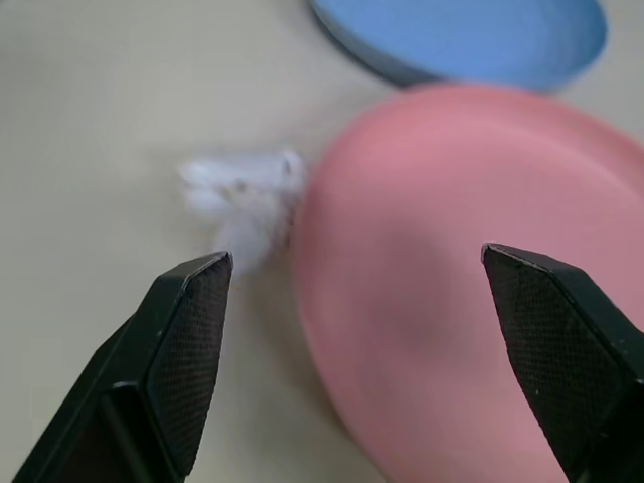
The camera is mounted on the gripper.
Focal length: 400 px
The spot at pixel (206,313) lies at roughly 8cm from the camera.
Depth-wise, of the spot at pixel (217,289) and the spot at pixel (167,370), the nearer is the spot at pixel (167,370).
For the spot at pixel (611,169) versus the spot at pixel (146,354), the deeper object is the spot at pixel (611,169).
The distance of the spot at pixel (217,289) from the spot at pixel (157,317) is about 3cm.
The distance from the camera to the spot at pixel (157,317) comes out to 7cm.
From the viewpoint of this photo, the spot at pixel (195,212) is 16cm away.
